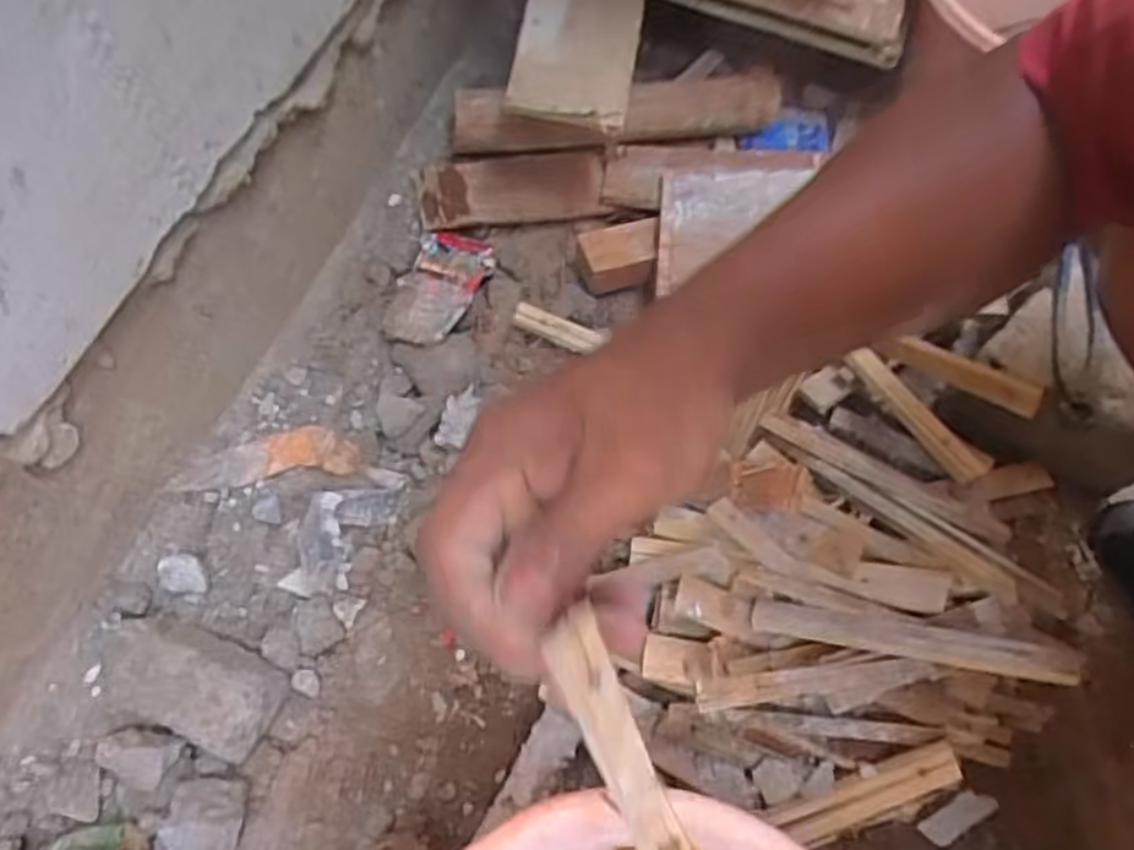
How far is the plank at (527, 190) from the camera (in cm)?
80.6
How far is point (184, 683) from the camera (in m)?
0.546
